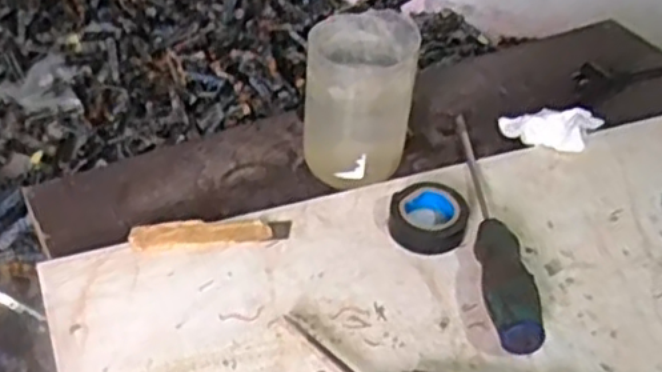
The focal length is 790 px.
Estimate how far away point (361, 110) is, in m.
0.531
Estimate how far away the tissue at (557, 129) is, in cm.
60.4
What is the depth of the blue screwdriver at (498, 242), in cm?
53.5
